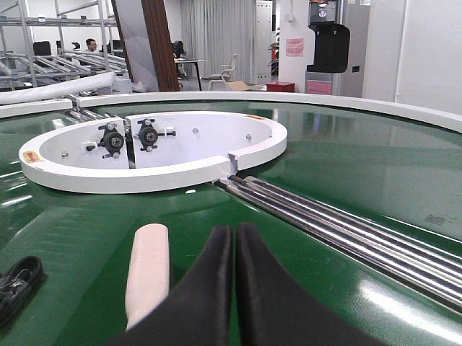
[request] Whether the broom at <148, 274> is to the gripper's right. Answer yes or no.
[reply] no
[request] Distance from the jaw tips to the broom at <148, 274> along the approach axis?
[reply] roughly 166 mm
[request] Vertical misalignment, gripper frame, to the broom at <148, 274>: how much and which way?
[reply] 142 mm down
